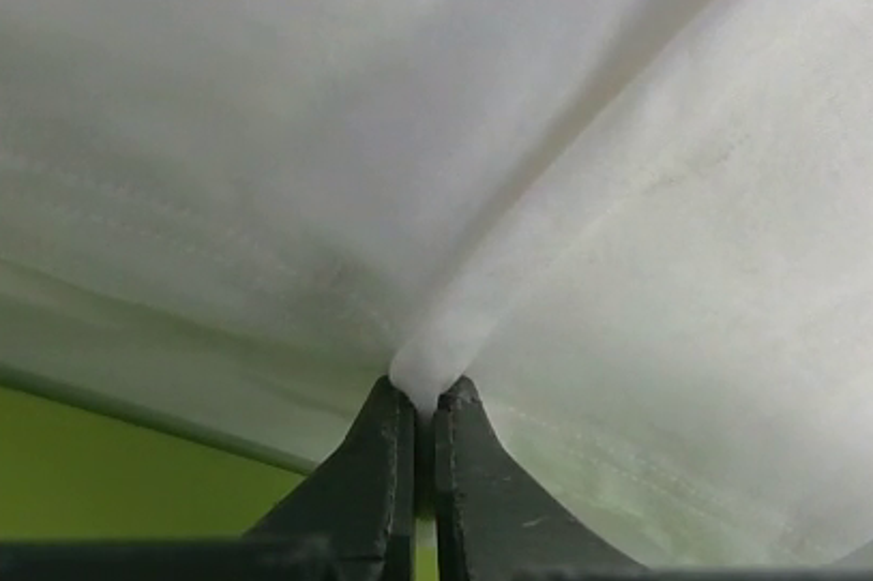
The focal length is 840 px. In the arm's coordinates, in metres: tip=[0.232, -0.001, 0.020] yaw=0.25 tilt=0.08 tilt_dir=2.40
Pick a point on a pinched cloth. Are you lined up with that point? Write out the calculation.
Pinched cloth: at (419, 361)
Spot straight below the gripper: (433, 348)
Error right in the image ≈ -0.002 m
Error up in the image ≈ 0.005 m
Image right, in the arm's axes = (cos(yaw), sin(yaw)) = (cos(0.25), sin(0.25)) = (0.969, 0.247)
Image up, in the arm's axes = (-sin(yaw), cos(yaw)) = (-0.247, 0.969)
Move = error right × image right + error up × image up = -0.002 × (0.969, 0.247) + 0.005 × (-0.247, 0.969) = (-0.003, 0.004) m
Goal = tip + move = (0.232, -0.001) + (-0.003, 0.004) = (0.229, 0.003) m
Distance to move = √((-0.003)² + 0.004²) = 0.005 m
Lined up (within 0.02 m)? 0.005 < 0.02, so yes
